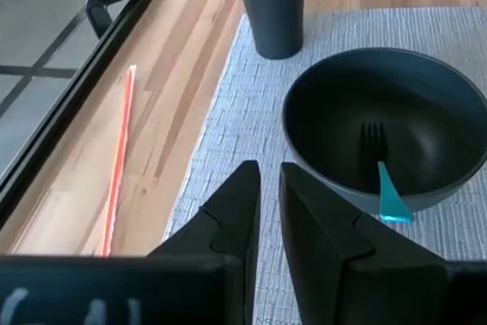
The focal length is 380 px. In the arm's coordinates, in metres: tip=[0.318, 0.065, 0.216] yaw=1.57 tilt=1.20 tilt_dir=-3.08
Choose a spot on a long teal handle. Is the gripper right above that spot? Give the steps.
Long teal handle: pixel (395, 212)
Going straight down, the gripper lands: below the image
Offset right in the image ~ 0.070 m
Offset up in the image ~ 0.079 m
Image right, in the arm's axes = (cos(yaw), sin(yaw)) = (cos(1.57), sin(1.57)) = (0.001, 1.000)
Image up, in the arm's axes = (-sin(yaw), cos(yaw)) = (-1.000, 0.001)
Move = offset right * image right + offset up * image up = 0.070 * (0.001, 1.000) + 0.079 * (-1.000, 0.001) = (-0.079, 0.070) m
Goal = tip + move = (0.318, 0.065) + (-0.079, 0.070) = (0.239, 0.135) m
Length of the move = sqrt((-0.079)**2 + 0.070**2) = 0.106 m
Lined up (within 0.02 m)? 0.106 >= 0.02, so no
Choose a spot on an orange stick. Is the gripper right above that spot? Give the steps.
Orange stick: pixel (112, 200)
Going straight down, the gripper lands: below the image
Offset right in the image ~ -0.178 m
Offset up in the image ~ 0.166 m
Image right, in the arm's axes = (cos(yaw), sin(yaw)) = (cos(1.57), sin(1.57)) = (0.001, 1.000)
Image up, in the arm's axes = (-sin(yaw), cos(yaw)) = (-1.000, 0.001)
Move = offset right * image right + offset up * image up = -0.178 * (0.001, 1.000) + 0.166 * (-1.000, 0.001) = (-0.166, -0.178) m
Goal = tip + move = (0.318, 0.065) + (-0.166, -0.178) = (0.152, -0.113) m
Length of the move = sqrt((-0.166)**2 + (-0.178)**2) = 0.243 m
Lined up (within 0.02 m)? 0.243 >= 0.02, so no
